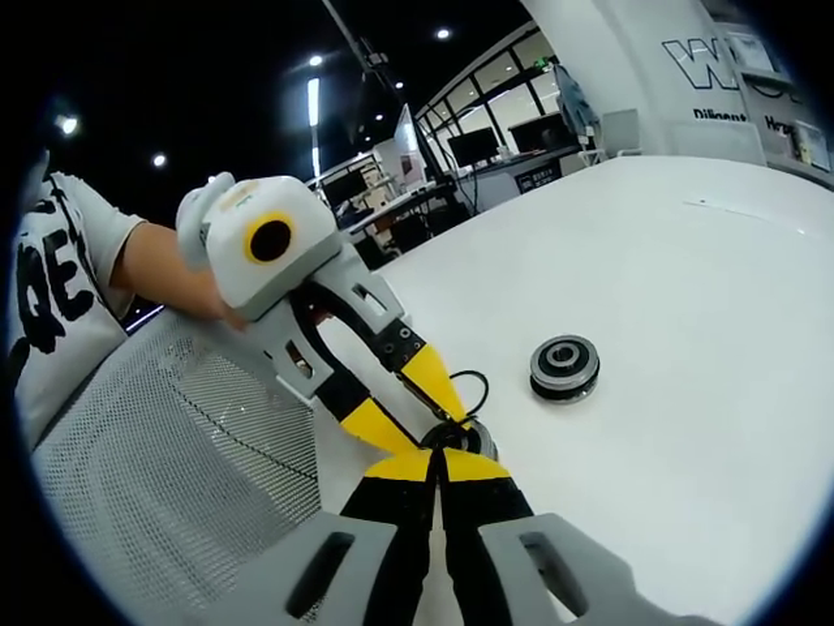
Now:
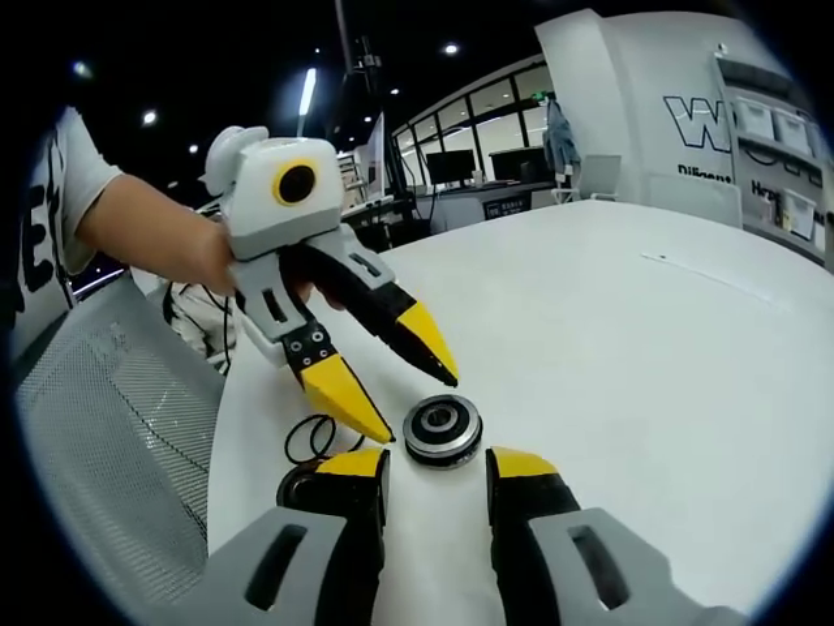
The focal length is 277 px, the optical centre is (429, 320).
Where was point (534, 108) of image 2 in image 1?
[541, 76]
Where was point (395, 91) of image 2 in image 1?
[400, 85]
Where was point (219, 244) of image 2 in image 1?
moved
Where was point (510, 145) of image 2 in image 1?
[526, 116]
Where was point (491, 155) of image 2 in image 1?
[511, 129]
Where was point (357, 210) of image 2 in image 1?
[397, 204]
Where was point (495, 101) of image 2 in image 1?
[500, 75]
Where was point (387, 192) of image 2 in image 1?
[428, 178]
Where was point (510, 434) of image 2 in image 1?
[620, 364]
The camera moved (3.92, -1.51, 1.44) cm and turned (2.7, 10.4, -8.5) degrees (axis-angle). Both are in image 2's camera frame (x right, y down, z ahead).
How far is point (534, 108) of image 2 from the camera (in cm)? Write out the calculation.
In image 1: (541, 76)
Lens distortion: too large to triangulate
Depth by eye ≈ 254.4 cm
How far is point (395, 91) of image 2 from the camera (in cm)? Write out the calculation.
In image 1: (400, 85)
Lens distortion: too large to triangulate
Depth by eye ≈ 324.1 cm
